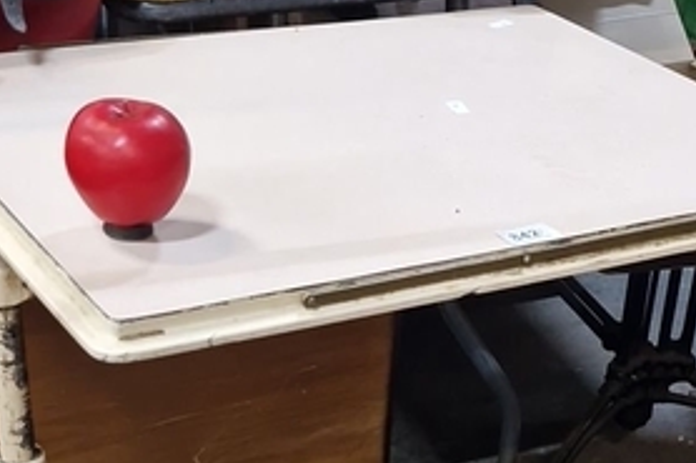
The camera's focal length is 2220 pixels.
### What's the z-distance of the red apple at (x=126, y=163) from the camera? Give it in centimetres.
The camera is 146.7 centimetres from the red apple at (x=126, y=163).

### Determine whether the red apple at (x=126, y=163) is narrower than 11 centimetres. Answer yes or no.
Yes.

